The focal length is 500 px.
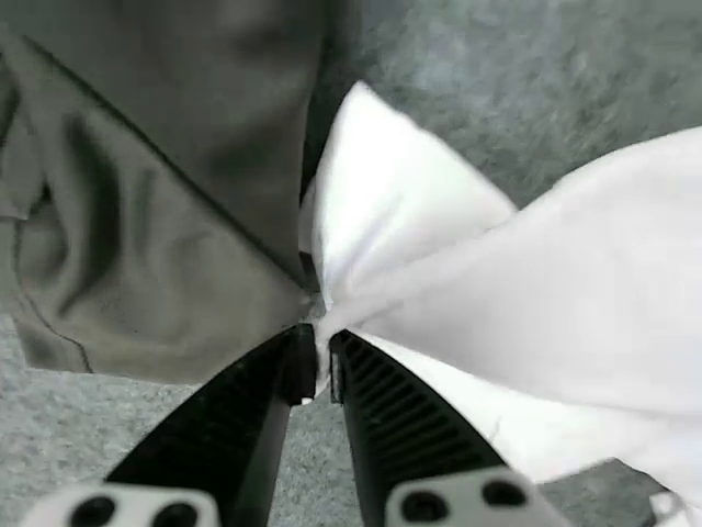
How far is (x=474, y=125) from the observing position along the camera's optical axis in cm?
15.0

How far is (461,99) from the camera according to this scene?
14.9 centimetres

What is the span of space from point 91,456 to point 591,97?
8.54 inches

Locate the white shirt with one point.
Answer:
[527, 298]

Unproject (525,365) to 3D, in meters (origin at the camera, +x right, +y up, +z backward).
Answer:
(0.065, -0.037, -0.173)

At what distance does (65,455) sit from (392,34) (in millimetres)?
193

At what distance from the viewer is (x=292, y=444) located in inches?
7.59

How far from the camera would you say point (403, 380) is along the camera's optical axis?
0.109m

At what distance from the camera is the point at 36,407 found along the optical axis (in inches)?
7.42

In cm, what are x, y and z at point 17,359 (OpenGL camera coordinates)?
(-11.5, -3.6, -18.0)

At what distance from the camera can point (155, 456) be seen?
84mm

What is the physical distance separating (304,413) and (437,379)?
52mm

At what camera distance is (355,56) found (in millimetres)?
146

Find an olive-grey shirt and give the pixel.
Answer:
(144,210)

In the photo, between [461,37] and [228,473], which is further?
[461,37]

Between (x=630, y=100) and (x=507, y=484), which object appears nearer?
(x=507, y=484)

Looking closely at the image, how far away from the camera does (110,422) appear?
0.190 meters

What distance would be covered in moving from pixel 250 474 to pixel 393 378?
3.9 centimetres

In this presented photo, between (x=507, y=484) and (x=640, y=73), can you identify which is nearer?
(x=507, y=484)
